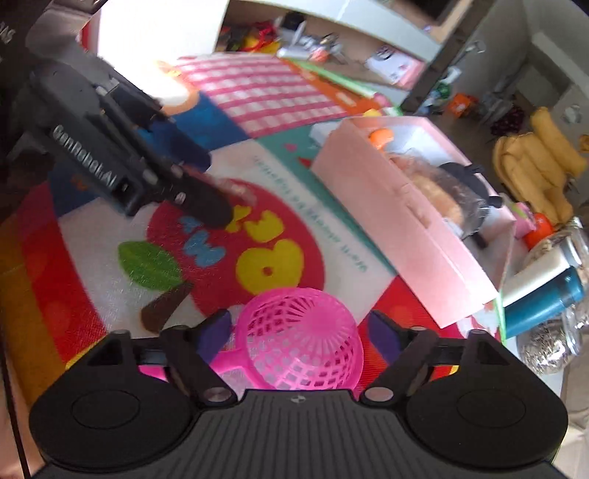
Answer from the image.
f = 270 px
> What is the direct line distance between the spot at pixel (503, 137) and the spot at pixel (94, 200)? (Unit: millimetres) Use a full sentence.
A string stretched from the spot at pixel (503, 137) to the spot at pixel (94, 200) would measure 2092 mm.
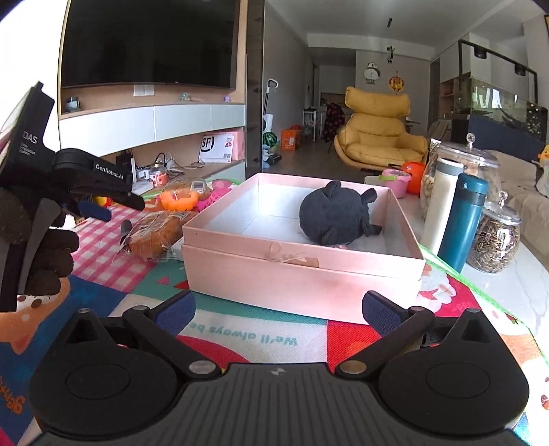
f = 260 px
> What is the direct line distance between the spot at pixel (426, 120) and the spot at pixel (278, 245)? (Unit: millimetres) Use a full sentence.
A string stretched from the spot at pixel (426, 120) to the spot at pixel (278, 245) would measure 5536 mm.
